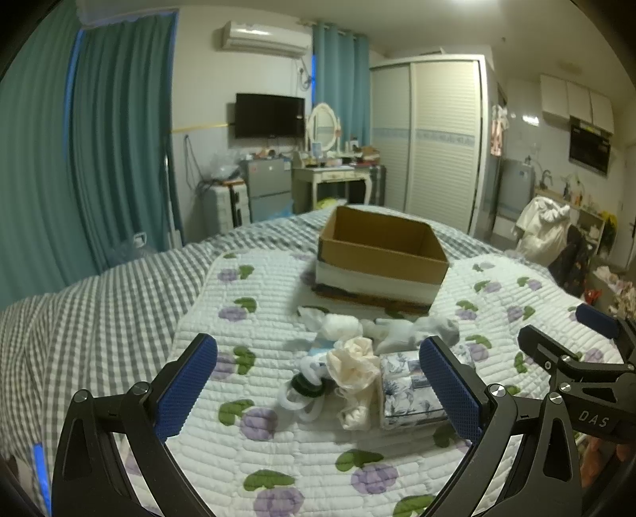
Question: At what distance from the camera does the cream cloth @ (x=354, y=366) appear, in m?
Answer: approximately 0.243 metres

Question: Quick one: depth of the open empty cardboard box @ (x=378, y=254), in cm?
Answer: approximately 37.2 centimetres

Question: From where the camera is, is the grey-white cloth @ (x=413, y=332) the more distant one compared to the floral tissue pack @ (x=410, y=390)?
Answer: yes

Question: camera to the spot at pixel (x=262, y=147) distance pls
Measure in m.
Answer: approximately 2.069 metres

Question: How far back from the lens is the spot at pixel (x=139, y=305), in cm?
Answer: approximately 35.2 centimetres

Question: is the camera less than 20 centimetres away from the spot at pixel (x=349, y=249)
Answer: no

